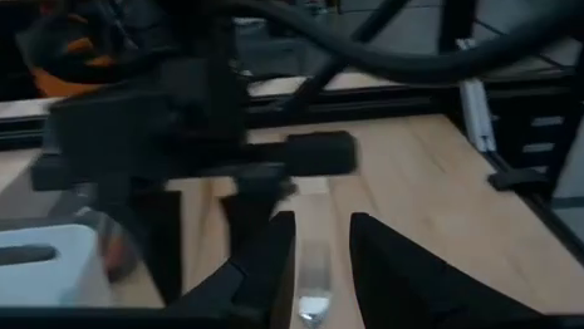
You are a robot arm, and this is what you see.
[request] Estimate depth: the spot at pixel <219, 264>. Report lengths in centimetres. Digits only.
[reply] 37.1
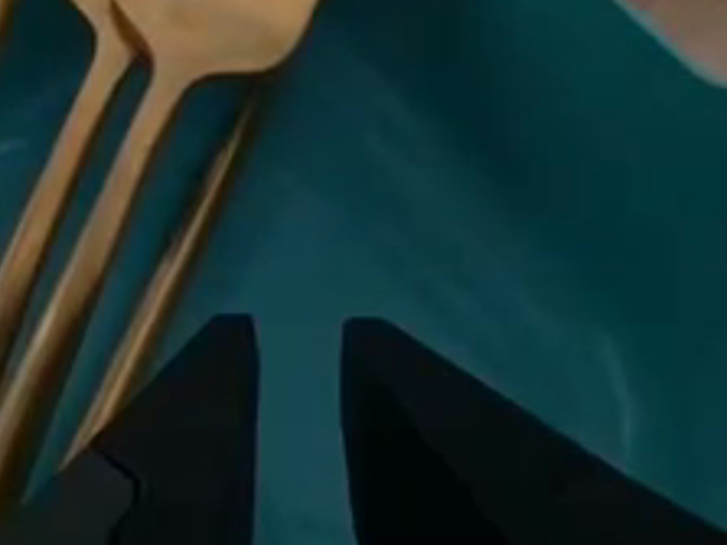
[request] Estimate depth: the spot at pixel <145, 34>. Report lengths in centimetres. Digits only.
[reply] 13.0
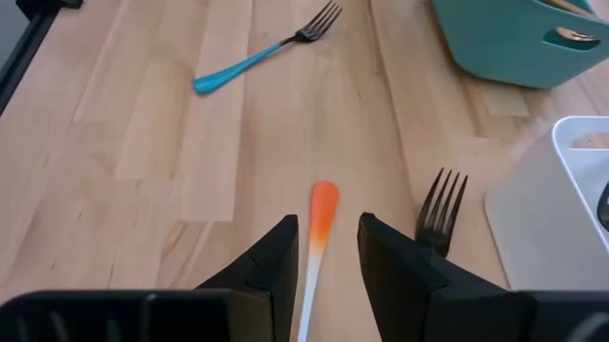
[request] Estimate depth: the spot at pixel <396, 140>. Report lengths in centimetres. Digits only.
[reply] 26.8
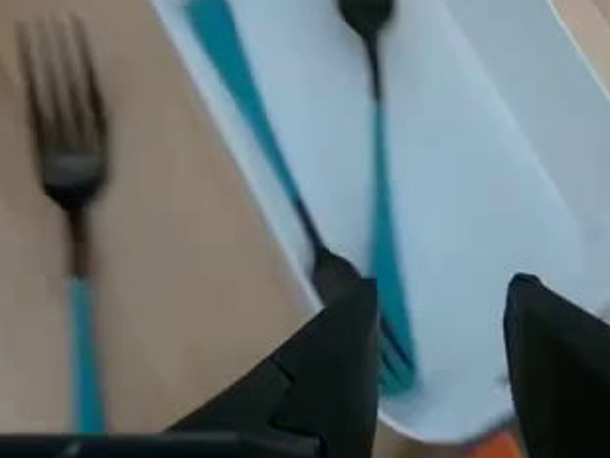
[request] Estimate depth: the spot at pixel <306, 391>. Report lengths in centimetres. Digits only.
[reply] 6.8
